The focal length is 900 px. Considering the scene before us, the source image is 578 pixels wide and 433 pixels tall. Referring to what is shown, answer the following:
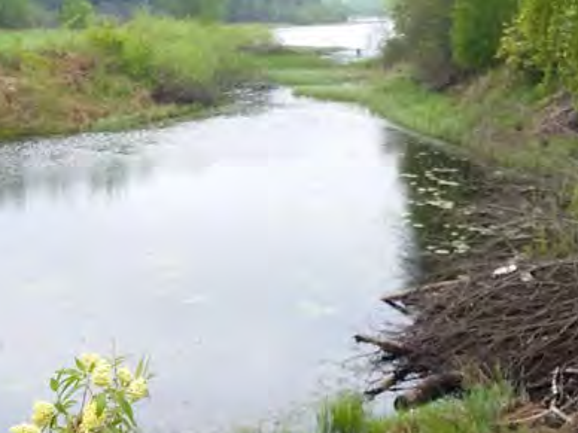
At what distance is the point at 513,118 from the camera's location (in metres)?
25.0

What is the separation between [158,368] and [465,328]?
3.44 metres

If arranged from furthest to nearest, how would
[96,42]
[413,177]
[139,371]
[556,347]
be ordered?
[96,42] → [413,177] → [556,347] → [139,371]

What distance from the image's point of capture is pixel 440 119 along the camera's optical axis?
2771 centimetres

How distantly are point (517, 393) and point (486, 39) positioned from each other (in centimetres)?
2195

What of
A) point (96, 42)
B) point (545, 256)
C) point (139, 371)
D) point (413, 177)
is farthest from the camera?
point (96, 42)

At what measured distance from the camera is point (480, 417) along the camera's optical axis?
8.24 m

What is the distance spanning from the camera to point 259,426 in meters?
8.85

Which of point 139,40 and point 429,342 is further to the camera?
point 139,40

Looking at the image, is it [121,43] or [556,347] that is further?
[121,43]

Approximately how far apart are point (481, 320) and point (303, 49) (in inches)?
2130

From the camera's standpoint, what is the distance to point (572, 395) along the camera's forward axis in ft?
27.8

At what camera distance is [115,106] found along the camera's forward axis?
33472 mm

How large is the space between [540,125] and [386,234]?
8.60m

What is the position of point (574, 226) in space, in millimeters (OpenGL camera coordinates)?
(3277, -111, -10788)

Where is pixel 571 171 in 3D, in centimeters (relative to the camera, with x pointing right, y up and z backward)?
(375, 61, -1243)

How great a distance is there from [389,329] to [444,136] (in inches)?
603

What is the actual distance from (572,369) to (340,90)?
3110 cm

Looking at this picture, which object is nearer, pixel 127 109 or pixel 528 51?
pixel 528 51

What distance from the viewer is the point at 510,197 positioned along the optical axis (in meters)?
15.4

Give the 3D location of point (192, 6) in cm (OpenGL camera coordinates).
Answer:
(-835, 1823, -7716)

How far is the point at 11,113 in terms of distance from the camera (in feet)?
98.8

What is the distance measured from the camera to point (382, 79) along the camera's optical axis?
40890 mm
